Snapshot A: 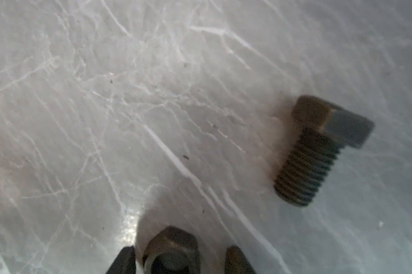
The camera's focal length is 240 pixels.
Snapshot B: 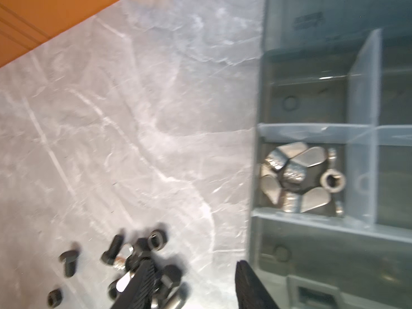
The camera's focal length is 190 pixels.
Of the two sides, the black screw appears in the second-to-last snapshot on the right.
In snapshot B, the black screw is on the left.
